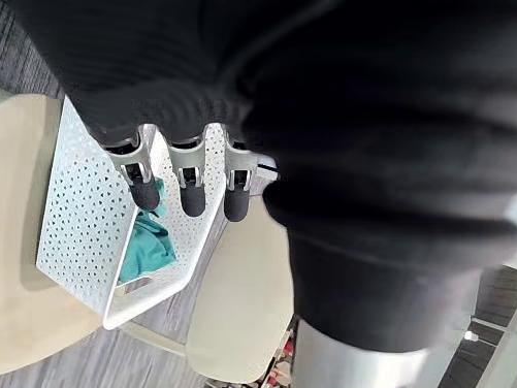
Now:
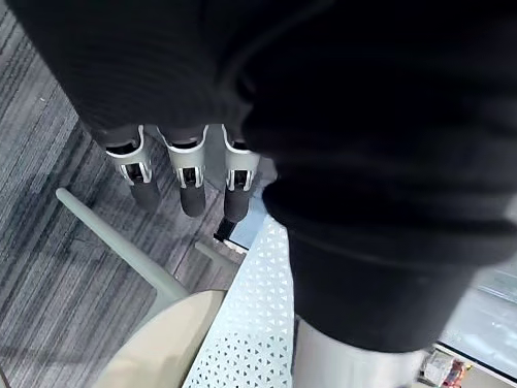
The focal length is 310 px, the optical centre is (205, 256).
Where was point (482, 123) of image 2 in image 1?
on the gripper
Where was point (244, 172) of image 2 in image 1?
on the gripper
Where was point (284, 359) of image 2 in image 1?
hidden
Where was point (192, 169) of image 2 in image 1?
on the gripper
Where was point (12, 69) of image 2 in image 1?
out of view
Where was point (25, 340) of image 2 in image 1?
out of view
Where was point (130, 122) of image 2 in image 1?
on the gripper
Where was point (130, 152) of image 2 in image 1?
on the gripper
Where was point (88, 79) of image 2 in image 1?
on the gripper
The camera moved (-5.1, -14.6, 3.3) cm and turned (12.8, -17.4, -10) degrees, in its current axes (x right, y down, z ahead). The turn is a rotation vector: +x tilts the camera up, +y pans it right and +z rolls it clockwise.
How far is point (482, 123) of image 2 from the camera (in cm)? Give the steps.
Same point in image 1: it moves with the camera, so can't triangulate
Estimated depth ≈ 3.6 cm
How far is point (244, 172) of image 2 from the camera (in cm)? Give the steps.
Same point in image 1: it moves with the camera, so can't triangulate
Estimated depth ≈ 11.8 cm
